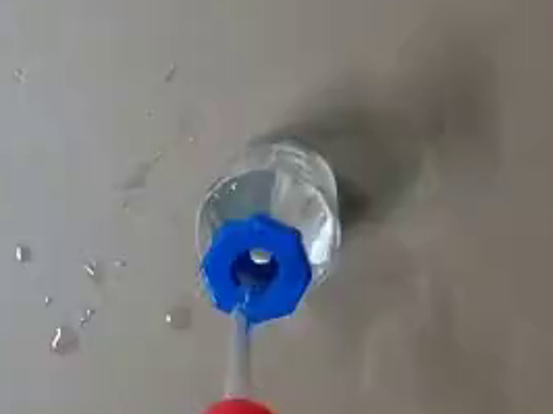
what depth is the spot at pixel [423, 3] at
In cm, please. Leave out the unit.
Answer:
34.4
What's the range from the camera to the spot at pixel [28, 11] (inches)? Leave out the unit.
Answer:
13.9
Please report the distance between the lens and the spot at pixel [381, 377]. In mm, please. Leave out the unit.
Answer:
388
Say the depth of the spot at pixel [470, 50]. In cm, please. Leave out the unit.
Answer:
34.8
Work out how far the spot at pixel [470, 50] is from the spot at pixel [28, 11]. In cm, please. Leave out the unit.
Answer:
19.4
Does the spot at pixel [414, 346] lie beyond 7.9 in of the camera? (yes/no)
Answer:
yes
